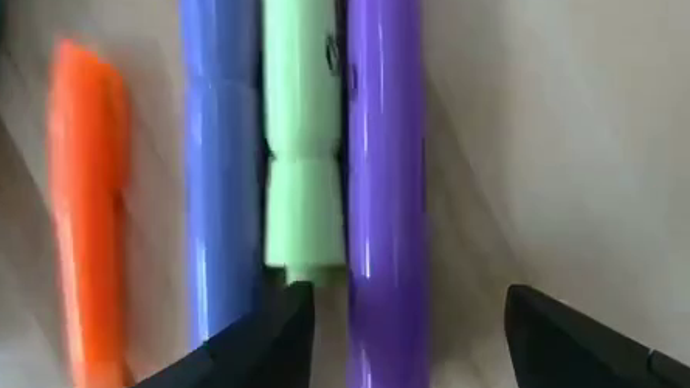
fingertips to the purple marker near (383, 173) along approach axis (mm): 7
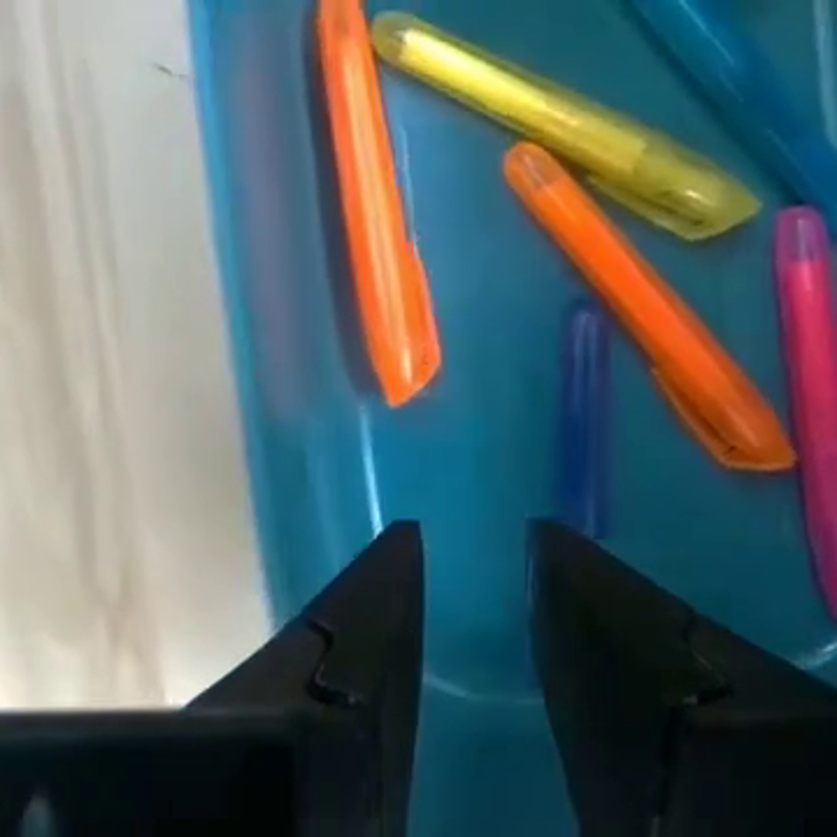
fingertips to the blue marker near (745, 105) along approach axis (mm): 77
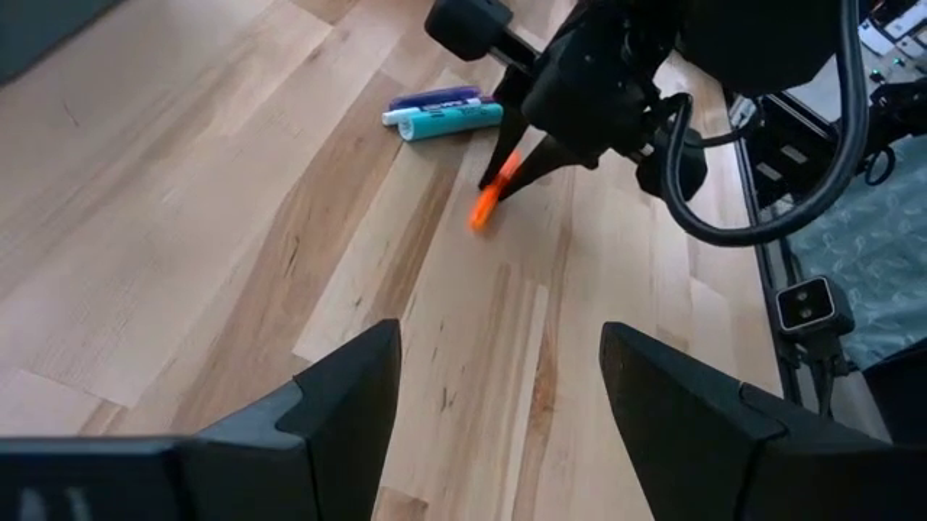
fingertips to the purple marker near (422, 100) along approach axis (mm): 274
